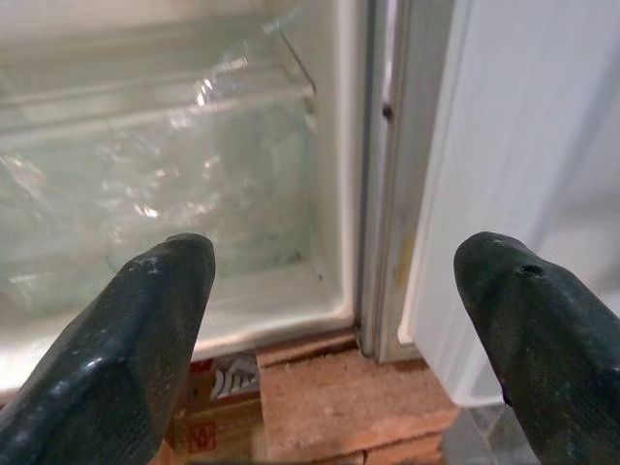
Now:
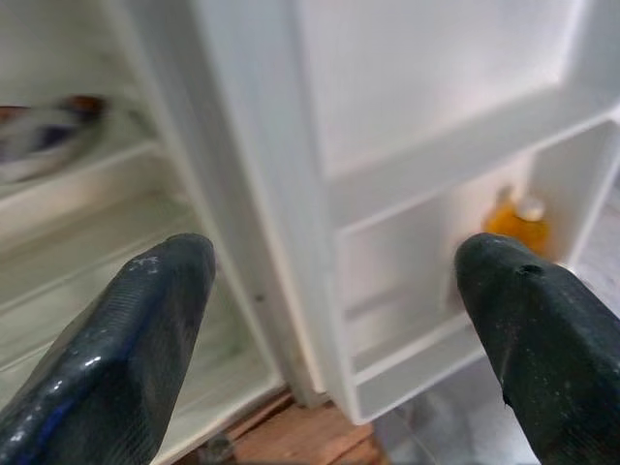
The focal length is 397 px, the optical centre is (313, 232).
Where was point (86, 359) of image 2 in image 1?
on the gripper
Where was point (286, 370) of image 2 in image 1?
[371, 282]
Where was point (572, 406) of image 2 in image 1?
on the gripper
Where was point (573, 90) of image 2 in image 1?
out of view
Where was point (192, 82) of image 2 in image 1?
out of view
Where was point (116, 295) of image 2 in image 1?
on the gripper
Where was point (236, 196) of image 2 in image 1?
out of view
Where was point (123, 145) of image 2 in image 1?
out of view
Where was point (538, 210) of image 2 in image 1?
out of view
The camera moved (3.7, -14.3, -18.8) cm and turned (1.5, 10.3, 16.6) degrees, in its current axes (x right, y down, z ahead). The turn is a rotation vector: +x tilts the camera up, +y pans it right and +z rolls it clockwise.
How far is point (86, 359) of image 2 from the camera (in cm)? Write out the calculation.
Match in image 1: it moves with the camera, so can't triangulate
Estimated depth ≈ 5.5 cm
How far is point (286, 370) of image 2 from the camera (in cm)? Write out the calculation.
Match in image 1: (371, 282)
Lens distortion: small
Corrected for the turn = (371, 282) rotated by (-1.5, -10.3, -16.6) degrees = (313, 283)
Parallax in y = 283 - 370 = -87 px
Pixels from centre = 283 - 232 = 51 px
Depth = (focal length * move down - pixels from centre * move ahead) / parallax = (397 * (-14.3) - 51 * (-18.8)) / (-87) = (-5677.1 - (-958.8)) / (-87) = -4718.3 / (-87) = 54.2 cm
